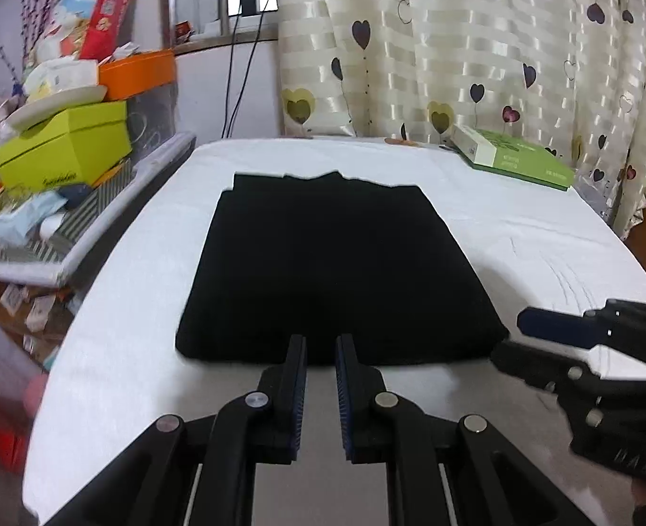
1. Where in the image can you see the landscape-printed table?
not in frame
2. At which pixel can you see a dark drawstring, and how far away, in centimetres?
not in view
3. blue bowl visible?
no
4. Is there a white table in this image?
yes
